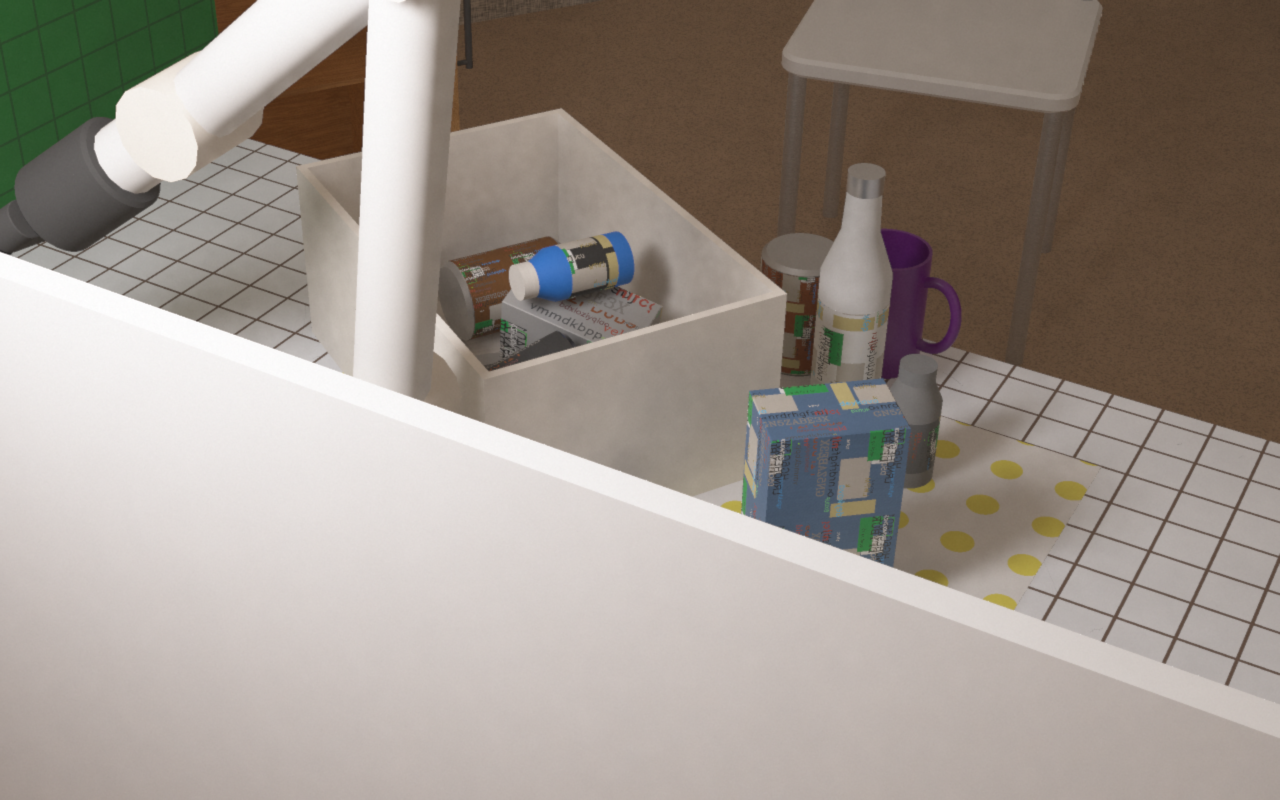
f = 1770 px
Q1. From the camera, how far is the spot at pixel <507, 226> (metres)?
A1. 1.68

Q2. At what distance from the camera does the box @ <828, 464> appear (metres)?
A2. 1.25

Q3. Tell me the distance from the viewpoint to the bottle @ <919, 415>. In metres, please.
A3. 1.42

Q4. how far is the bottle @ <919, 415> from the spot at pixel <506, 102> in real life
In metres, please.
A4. 2.28

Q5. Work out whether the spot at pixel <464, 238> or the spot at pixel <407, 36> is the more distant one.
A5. spot at pixel <464, 238>

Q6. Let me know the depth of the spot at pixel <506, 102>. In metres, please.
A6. 3.55

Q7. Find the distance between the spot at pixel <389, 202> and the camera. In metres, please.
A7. 1.11

